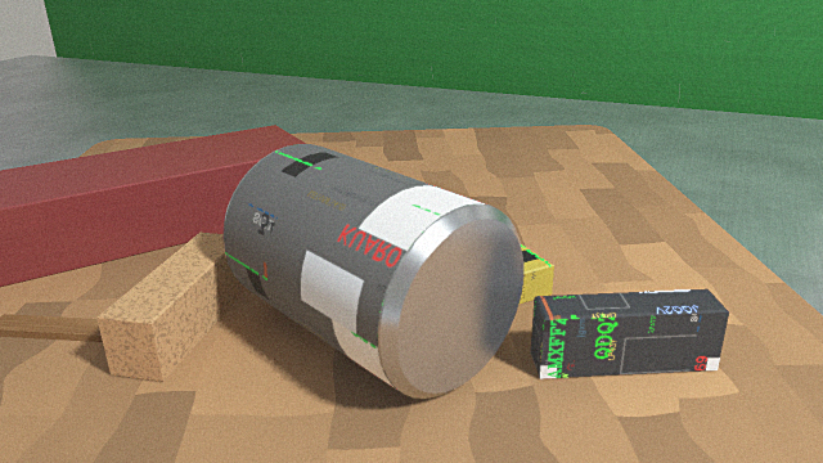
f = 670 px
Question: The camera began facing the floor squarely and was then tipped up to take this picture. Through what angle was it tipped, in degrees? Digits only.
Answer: 65

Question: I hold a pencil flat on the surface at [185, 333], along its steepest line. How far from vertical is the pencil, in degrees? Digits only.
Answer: 0

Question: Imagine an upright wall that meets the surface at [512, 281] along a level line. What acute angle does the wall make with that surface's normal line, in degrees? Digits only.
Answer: 90

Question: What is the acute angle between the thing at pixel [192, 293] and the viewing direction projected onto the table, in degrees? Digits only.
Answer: 13

